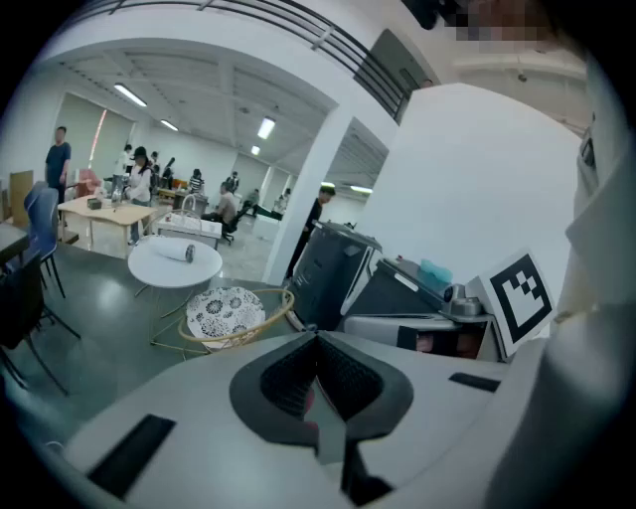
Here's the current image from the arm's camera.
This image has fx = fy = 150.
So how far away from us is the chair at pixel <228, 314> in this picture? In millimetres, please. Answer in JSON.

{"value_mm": 732}

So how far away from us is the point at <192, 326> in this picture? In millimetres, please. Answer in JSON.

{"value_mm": 534}

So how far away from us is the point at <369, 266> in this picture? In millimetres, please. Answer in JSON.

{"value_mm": 1432}

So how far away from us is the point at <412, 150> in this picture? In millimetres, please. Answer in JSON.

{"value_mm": 1525}

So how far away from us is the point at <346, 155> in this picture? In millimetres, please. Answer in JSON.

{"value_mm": 3099}

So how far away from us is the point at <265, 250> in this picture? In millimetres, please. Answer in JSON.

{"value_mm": 3696}

